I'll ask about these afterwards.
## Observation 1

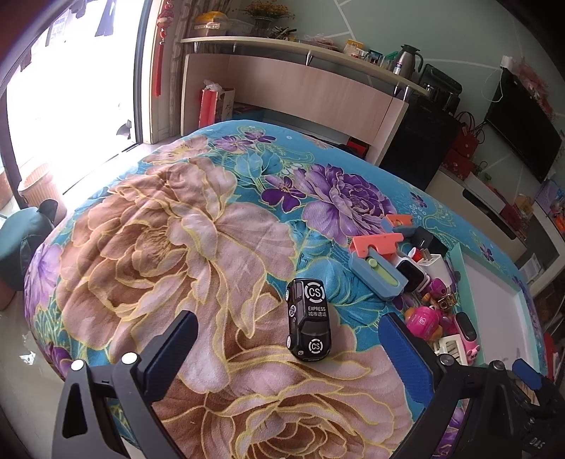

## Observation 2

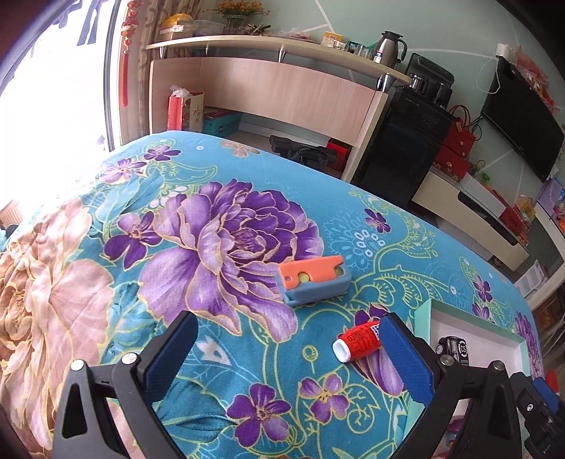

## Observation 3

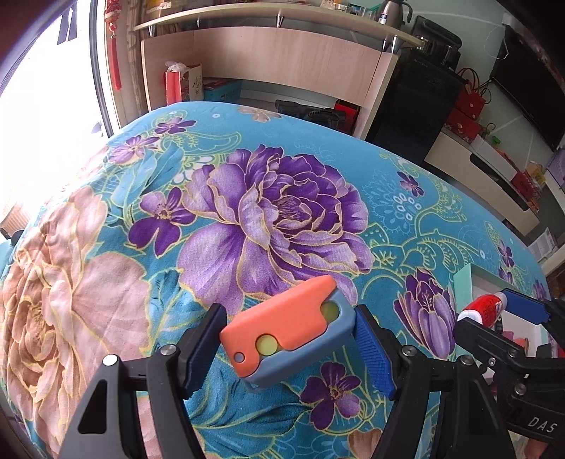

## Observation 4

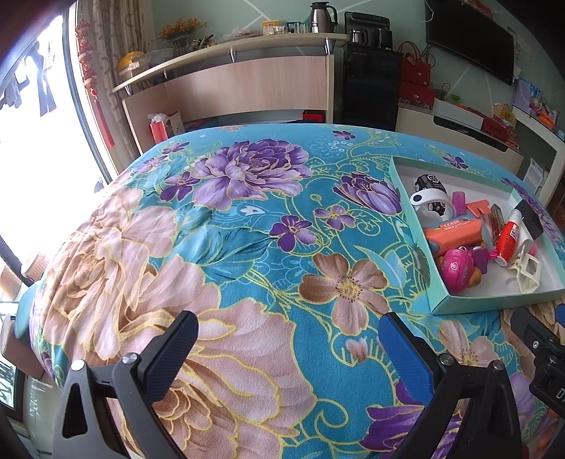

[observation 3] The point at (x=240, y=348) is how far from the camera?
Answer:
around 9.4 cm
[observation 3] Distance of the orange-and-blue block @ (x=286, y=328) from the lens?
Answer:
around 10.1 cm
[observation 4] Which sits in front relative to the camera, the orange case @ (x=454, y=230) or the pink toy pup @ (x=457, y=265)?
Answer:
the pink toy pup
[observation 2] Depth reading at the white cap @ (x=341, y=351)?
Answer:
around 15.8 cm
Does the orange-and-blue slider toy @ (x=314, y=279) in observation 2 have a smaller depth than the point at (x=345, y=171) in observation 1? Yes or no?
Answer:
yes
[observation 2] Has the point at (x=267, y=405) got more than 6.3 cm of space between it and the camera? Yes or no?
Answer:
yes
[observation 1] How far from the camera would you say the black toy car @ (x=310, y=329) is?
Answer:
around 15.9 cm
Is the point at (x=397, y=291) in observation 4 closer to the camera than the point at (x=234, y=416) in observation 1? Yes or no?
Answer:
no
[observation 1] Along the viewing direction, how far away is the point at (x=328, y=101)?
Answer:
around 118.6 cm
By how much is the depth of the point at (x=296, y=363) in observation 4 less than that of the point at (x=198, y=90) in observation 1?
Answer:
90.4 cm
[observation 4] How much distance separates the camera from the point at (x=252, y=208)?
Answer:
around 24.7 cm
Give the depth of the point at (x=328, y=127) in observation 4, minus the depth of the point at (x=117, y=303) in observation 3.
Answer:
27.4 cm
